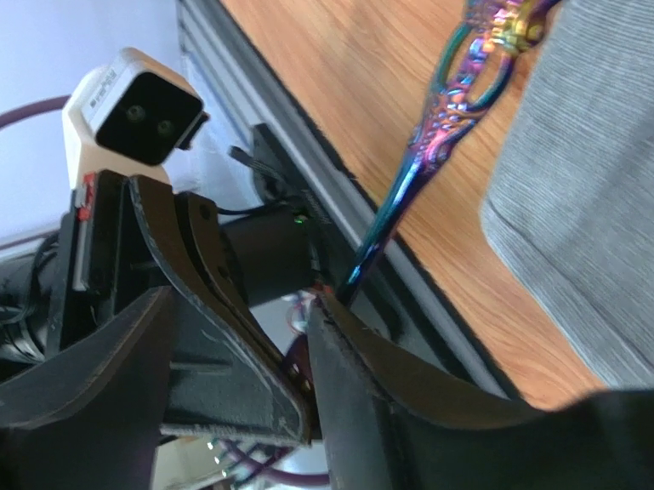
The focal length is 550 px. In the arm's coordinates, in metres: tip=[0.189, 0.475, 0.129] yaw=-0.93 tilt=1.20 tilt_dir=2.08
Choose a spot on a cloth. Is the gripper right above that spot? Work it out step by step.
Cloth: at (640, 215)
Going straight down, the gripper lands at: (493, 221)
Offset right in the image ≈ 0.036 m
Offset up in the image ≈ 0.031 m
Image right, in the arm's axes = (cos(yaw), sin(yaw)) = (cos(-0.93), sin(-0.93)) = (0.598, -0.802)
Image up, in the arm's axes = (-sin(yaw), cos(yaw)) = (0.802, 0.598)
Move = offset right × image right + offset up × image up = 0.036 × (0.598, -0.802) + 0.031 × (0.802, 0.598) = (0.046, -0.010) m
New position = tip + move = (0.189, 0.475) + (0.046, -0.010) = (0.235, 0.465) m
Length of the move = √(0.046² + (-0.010)²) = 0.047 m
Lined up (within 0.02 m)? 0.047 ≥ 0.02, so no
